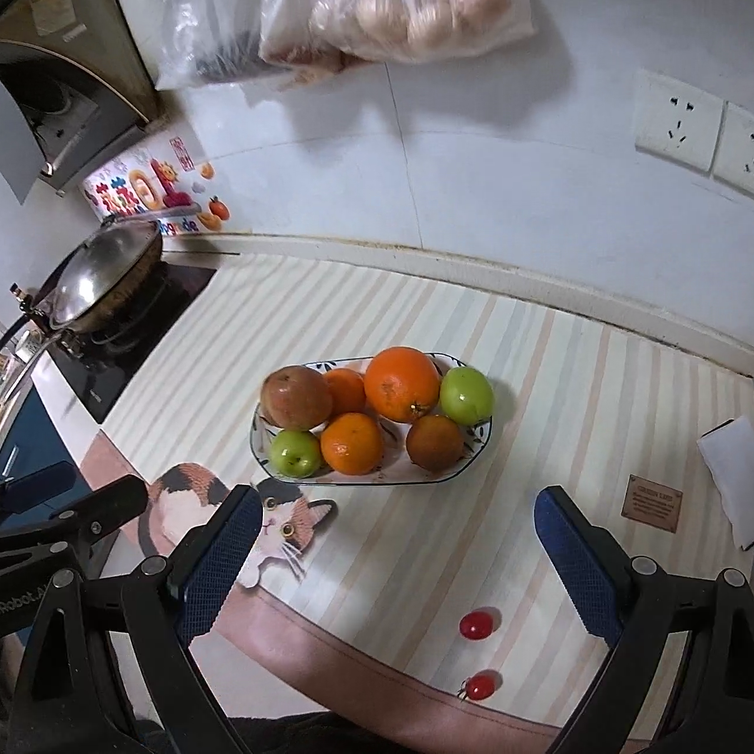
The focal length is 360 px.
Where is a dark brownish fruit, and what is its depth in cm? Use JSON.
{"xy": [434, 442], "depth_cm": 33.3}
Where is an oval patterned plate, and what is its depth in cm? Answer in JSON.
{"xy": [472, 450], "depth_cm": 35.6}
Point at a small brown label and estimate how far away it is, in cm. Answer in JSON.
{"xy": [650, 500], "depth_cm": 30.6}
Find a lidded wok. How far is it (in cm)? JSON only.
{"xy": [100, 278], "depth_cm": 48.3}
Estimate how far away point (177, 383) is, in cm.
52.3
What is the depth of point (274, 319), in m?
0.554
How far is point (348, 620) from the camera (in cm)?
30.2
